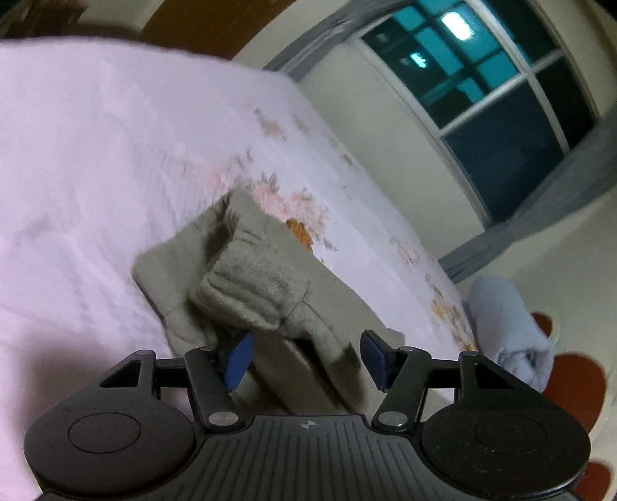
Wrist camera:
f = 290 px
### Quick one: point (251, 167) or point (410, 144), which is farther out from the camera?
point (410, 144)

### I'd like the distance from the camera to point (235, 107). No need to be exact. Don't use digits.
forty-four centimetres

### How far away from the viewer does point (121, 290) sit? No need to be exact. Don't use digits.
seventeen centimetres

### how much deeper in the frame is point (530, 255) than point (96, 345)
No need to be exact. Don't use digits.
one hundred sixty-nine centimetres

